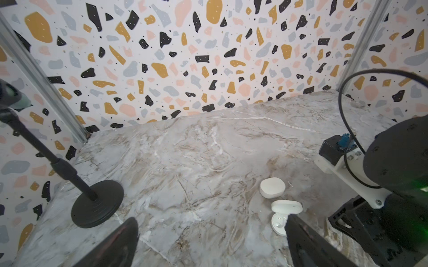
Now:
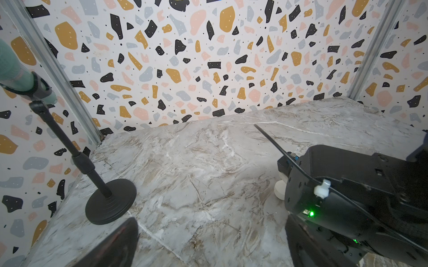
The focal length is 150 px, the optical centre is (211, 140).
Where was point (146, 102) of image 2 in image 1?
[132, 98]
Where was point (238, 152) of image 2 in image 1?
[226, 150]
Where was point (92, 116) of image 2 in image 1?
[75, 113]
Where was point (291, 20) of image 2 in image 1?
[281, 11]
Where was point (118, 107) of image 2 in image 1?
[103, 103]
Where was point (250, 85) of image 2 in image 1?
[240, 79]
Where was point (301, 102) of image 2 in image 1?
[291, 95]
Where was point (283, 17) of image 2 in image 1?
[273, 8]
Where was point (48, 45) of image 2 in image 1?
[19, 38]
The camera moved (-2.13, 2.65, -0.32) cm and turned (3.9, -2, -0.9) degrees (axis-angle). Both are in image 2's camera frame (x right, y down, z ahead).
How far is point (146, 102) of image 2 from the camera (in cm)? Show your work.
Same point in image 1: (132, 98)
Lens distortion: small
Without the rotation = (132, 98) rotated by (-3.9, 2, 0.9) degrees = (140, 108)
Disparity in x = 140 − 146 = -6 px, too small to triangulate
Estimated depth ≈ 61.1 cm
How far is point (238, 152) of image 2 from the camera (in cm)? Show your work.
Same point in image 1: (226, 150)
Lens distortion: small
Without the rotation = (226, 150) rotated by (-3.9, 2, 0.9) degrees = (231, 161)
Disparity in y = 161 − 152 = 9 px, too small to triangulate
Estimated depth ≈ 48.9 cm
